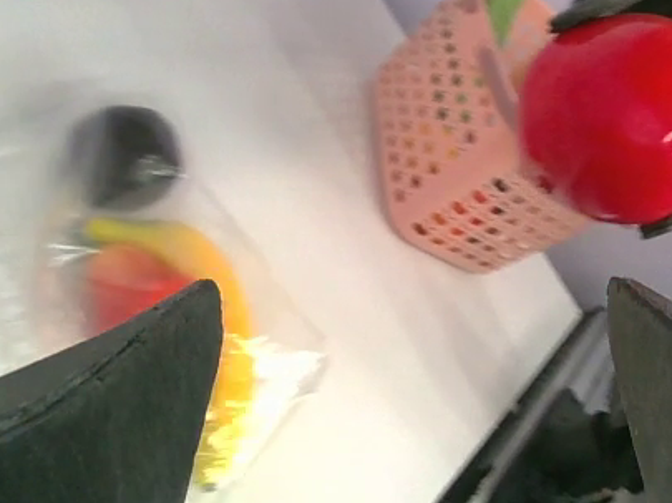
Question: Should someone push the yellow banana leftward, as the camera sees it, to bring it within the gripper's reach?
Answer: No.

Question: If the picture were mirrored vertically, on which side of the yellow banana would the red fruit near (626, 110) show up, right or left?
Answer: Right.

Question: Which of the yellow banana or the red fruit near (626, 110) survives longer if the picture is cropped downward from its top?
Answer: The yellow banana.

Question: A time-of-flight sensor at the camera times light round trips. Which gives the shorter round trip: the red fruit near (626, 110) or the yellow banana?
Answer: The red fruit.

Question: Which would a tape measure from the camera show a bigger reading for, the yellow banana or the red fruit near (626, 110)?
Answer: The yellow banana.

